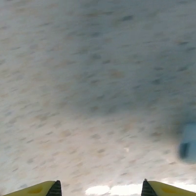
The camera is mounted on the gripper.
[request] find the forward offset of the blurred white bud at (195, 147) from the fingertips along the approach axis
Options: 9.8 centimetres | 1.1 centimetres | 2.3 centimetres | 4.8 centimetres
[reply] 2.3 centimetres
[request] How far laterally do the gripper fingers have to travel to be aligned with the blurred white bud at (195, 147)?
Options: left: 5.4 centimetres | right: 5.4 centimetres
[reply] right: 5.4 centimetres
